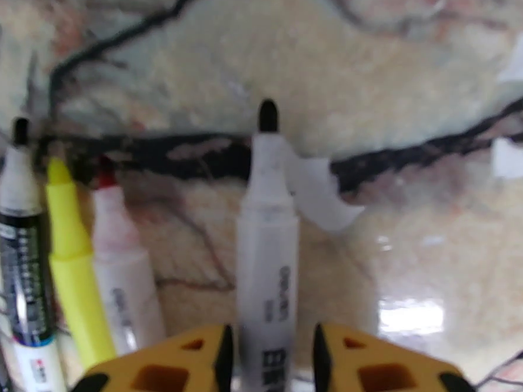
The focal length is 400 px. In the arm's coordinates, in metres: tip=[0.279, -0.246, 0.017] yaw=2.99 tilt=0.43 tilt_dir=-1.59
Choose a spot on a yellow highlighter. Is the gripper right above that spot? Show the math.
Yellow highlighter: at (70, 231)
Where the gripper would land: (254, 325)
Error right in the image ≈ -0.047 m
Error up in the image ≈ 0.023 m
Image right, in the arm's axes = (cos(yaw), sin(yaw)) = (cos(2.99), sin(2.99)) = (-0.989, 0.151)
Image up, in the arm's axes = (-sin(yaw), cos(yaw)) = (-0.151, -0.989)
Move = error right × image right + error up × image up = -0.047 × (-0.989, 0.151) + 0.023 × (-0.151, -0.989) = (0.043, -0.030) m
Goal = tip + move = (0.279, -0.246) + (0.043, -0.030) = (0.322, -0.276) m
Distance to move = √(0.043² + (-0.030)²) = 0.052 m
Lined up (within 0.02 m)? 0.052 ≥ 0.02, so no
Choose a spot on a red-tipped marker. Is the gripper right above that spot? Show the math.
Red-tipped marker: at (120, 255)
Where the gripper would land: (254, 325)
Error right in the image ≈ -0.033 m
Error up in the image ≈ 0.019 m
Image right, in the arm's axes = (cos(yaw), sin(yaw)) = (cos(2.99), sin(2.99)) = (-0.989, 0.151)
Image up, in the arm's axes = (-sin(yaw), cos(yaw)) = (-0.151, -0.989)
Move = error right × image right + error up × image up = -0.033 × (-0.989, 0.151) + 0.019 × (-0.151, -0.989) = (0.030, -0.024) m
Goal = tip + move = (0.279, -0.246) + (0.030, -0.024) = (0.309, -0.270) m
Distance to move = √(0.030² + (-0.024)²) = 0.038 m
Lined up (within 0.02 m)? 0.038 ≥ 0.02, so no
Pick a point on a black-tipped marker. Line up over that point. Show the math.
Black-tipped marker: at (268, 231)
Where the gripper would land: (254, 325)
Error right in the image ≈ 0.004 m
Error up in the image ≈ 0.028 m
Image right, in the arm's axes = (cos(yaw), sin(yaw)) = (cos(2.99), sin(2.99)) = (-0.989, 0.151)
Image up, in the arm's axes = (-sin(yaw), cos(yaw)) = (-0.151, -0.989)
Move = error right × image right + error up × image up = 0.004 × (-0.989, 0.151) + 0.028 × (-0.151, -0.989) = (-0.008, -0.027) m
Goal = tip + move = (0.279, -0.246) + (-0.008, -0.027) = (0.271, -0.273) m
Distance to move = √((-0.008)² + (-0.027)²) = 0.028 m
Lined up to begin with (within 0.02 m)? 0.028 ≥ 0.02, so no
